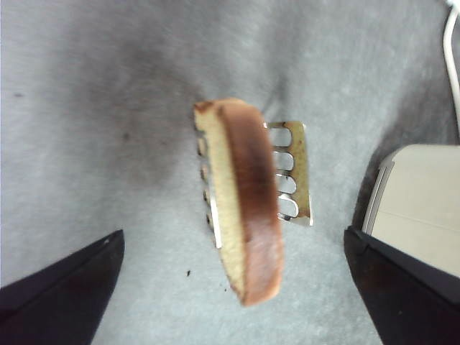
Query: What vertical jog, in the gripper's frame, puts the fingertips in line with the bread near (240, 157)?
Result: up: 3.0cm
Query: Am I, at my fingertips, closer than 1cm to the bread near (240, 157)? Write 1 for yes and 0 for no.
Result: 0
